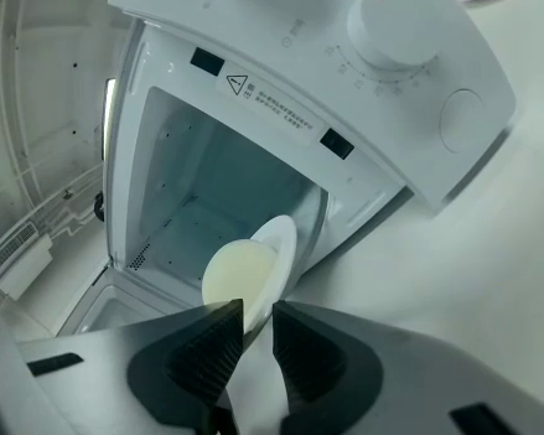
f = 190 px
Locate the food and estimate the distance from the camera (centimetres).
237,275, 14.6 centimeters
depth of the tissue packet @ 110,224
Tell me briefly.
I can't tell, because I don't see any tissue packet.
